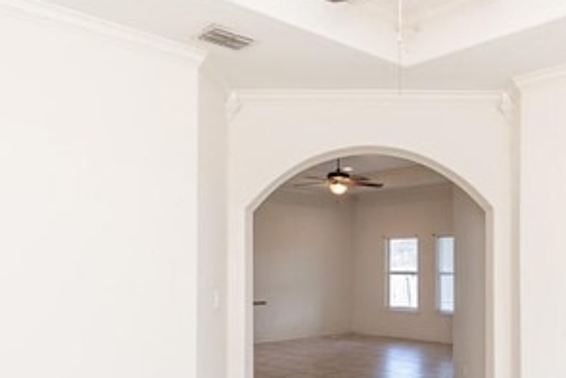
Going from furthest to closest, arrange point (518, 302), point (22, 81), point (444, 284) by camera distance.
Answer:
point (444, 284), point (518, 302), point (22, 81)

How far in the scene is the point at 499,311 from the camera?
3.73 m

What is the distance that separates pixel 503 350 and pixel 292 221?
7224mm

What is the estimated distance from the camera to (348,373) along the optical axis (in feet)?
23.5

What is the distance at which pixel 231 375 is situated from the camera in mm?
3922

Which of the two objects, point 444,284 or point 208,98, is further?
point 444,284

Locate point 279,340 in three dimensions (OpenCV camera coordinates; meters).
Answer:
(-0.04, 2.84, 10.21)

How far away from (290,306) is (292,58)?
25.3 ft

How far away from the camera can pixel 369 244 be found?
443 inches

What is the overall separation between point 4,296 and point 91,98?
1.06 metres

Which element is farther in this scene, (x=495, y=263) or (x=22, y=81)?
(x=495, y=263)

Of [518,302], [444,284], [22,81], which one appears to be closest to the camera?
[22,81]

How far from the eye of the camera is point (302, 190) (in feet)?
35.5

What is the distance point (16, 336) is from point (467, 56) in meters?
2.81

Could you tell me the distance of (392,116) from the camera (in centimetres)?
398

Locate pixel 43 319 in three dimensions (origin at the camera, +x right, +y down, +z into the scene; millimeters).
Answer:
(-1138, 647, 2826)

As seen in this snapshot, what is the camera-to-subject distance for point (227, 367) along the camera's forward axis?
154 inches

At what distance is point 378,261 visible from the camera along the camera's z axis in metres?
11.0

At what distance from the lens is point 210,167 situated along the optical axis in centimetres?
367

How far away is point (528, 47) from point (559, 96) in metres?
0.52

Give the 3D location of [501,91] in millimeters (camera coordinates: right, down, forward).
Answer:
(1519, -668, 3773)

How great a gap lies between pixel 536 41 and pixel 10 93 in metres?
2.67

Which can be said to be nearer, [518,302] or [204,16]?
[204,16]
